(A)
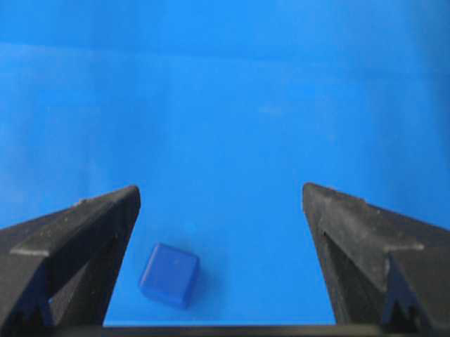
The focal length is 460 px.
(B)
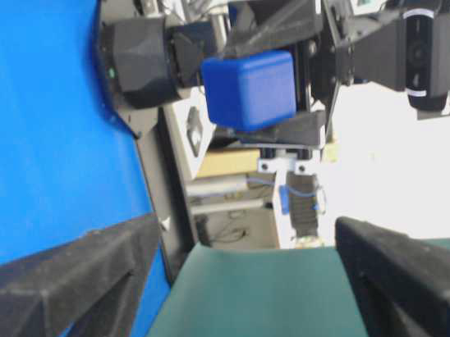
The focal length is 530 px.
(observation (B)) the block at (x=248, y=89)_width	5.3 cm.
